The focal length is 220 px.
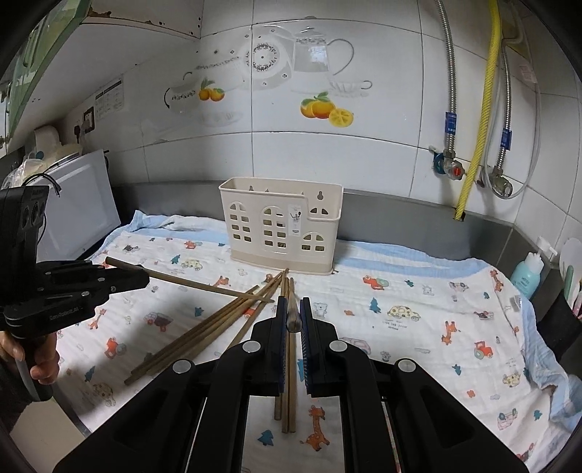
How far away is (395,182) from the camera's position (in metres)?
0.399

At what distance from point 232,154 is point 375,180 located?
303mm

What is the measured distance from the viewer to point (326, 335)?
0.267 feet

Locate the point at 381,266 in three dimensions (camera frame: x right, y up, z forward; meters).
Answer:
(0.174, -0.036, 0.399)

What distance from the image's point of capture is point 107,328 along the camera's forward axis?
25.3cm

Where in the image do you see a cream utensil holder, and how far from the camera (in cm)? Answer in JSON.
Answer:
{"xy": [280, 226], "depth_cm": 33.7}

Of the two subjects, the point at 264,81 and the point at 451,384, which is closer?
the point at 451,384

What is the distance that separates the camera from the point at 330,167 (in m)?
0.416

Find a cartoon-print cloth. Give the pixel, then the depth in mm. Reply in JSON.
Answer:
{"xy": [418, 328], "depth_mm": 274}

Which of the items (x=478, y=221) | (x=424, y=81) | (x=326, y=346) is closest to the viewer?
(x=326, y=346)

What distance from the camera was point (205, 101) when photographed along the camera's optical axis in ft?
1.262

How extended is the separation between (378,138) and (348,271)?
25.8 centimetres

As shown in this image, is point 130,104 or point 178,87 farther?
point 130,104

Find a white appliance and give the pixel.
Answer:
(80, 204)

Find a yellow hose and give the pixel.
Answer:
[484, 127]

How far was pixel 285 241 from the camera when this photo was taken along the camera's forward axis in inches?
13.77

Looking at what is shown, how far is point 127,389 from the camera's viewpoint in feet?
0.597

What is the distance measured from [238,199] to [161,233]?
0.975 ft

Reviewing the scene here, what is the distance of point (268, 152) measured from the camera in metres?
0.427

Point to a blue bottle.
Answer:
[527,273]

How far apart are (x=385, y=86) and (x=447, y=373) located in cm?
47.1

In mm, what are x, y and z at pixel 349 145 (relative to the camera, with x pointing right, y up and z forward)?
(112, 194, 384)
